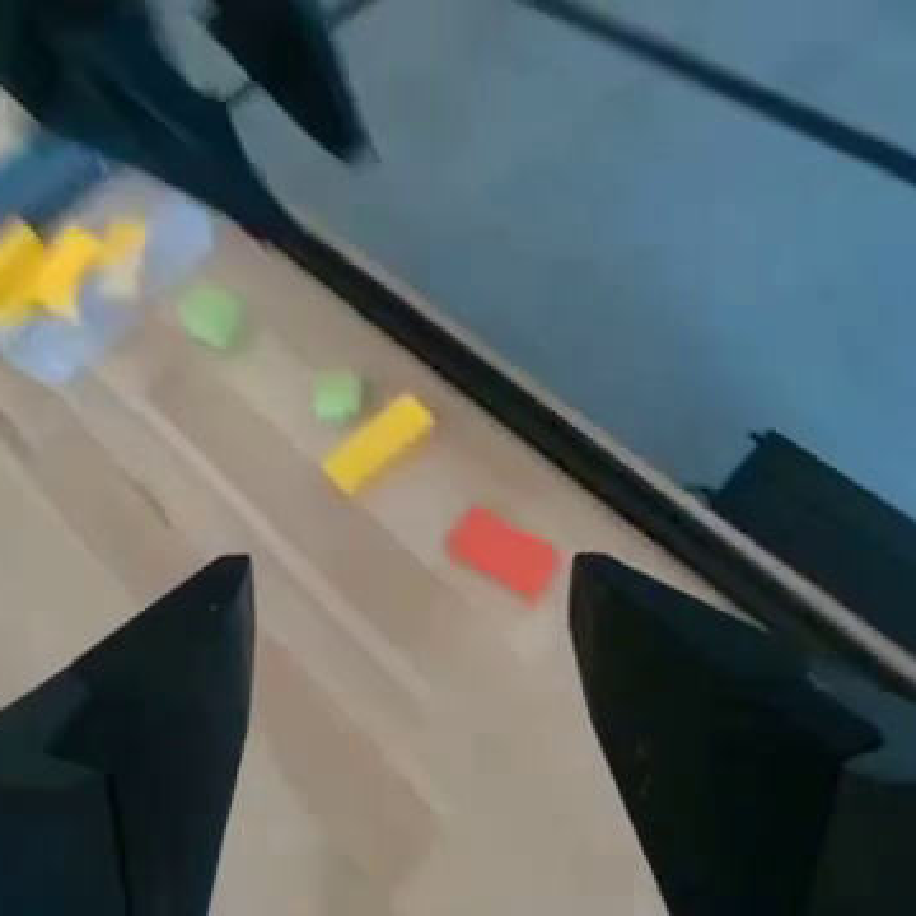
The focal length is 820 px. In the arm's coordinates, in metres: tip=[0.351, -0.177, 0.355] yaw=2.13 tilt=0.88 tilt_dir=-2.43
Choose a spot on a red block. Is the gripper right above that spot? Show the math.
Red block: pixel (499, 548)
Where the gripper would land: (496, 827)
Error right in the picture ≈ 0.015 m
Error up in the picture ≈ 0.147 m
Picture right, in the arm's axes = (cos(yaw), sin(yaw)) = (cos(2.13), sin(2.13)) = (-0.531, 0.848)
Picture up, in the arm's axes = (-sin(yaw), cos(yaw)) = (-0.848, -0.531)
Move = error right * picture right + error up * picture up = 0.015 * (-0.531, 0.848) + 0.147 * (-0.848, -0.531) = (-0.133, -0.065) m
New position = tip + move = (0.351, -0.177) + (-0.133, -0.065) = (0.218, -0.242) m
Distance to move = sqrt((-0.133)^2 + (-0.065)^2) = 0.148 m
Lined up (within 0.02 m)? 0.148 >= 0.02, so no
